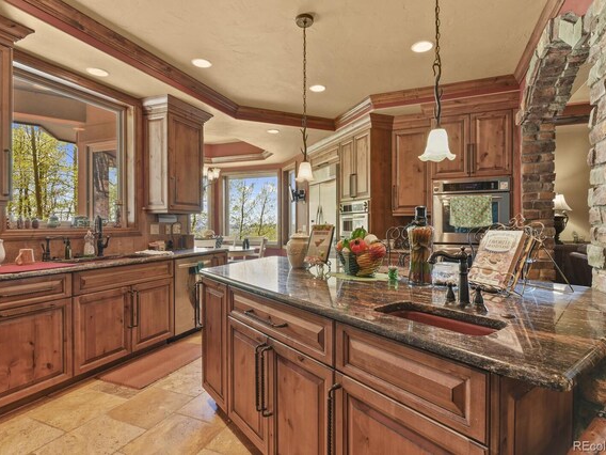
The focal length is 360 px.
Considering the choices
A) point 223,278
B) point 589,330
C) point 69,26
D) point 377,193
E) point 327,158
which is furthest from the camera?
point 327,158

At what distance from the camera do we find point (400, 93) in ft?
12.9

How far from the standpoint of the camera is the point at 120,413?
2.21 meters

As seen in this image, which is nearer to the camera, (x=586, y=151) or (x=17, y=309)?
(x=17, y=309)

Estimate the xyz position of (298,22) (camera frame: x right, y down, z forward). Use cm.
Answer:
(-3, -146, 255)

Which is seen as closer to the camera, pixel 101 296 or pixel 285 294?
pixel 285 294

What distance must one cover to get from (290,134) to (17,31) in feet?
10.9

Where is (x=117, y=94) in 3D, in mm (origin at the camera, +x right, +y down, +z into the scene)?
(-1802, -1293, 3454)

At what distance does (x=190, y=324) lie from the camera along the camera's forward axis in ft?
12.0

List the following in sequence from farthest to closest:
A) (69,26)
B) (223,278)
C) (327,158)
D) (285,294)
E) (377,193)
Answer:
(327,158), (377,193), (69,26), (223,278), (285,294)

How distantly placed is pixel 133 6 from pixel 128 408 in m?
2.62

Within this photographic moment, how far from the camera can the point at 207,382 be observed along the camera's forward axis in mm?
2201

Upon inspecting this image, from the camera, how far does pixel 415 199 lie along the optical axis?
4.20 meters

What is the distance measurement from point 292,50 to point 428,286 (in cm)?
235

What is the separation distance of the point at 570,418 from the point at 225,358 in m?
1.50

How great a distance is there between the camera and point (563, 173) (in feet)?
19.3

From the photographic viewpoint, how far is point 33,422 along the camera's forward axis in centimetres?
211

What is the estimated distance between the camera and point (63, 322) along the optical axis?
2.43 m

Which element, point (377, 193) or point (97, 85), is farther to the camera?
point (377, 193)

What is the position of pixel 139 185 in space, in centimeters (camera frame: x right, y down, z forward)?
(-171, -44, 370)

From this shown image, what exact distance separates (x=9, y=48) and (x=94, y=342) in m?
2.10

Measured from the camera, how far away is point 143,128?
3728mm

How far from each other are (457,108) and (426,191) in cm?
94
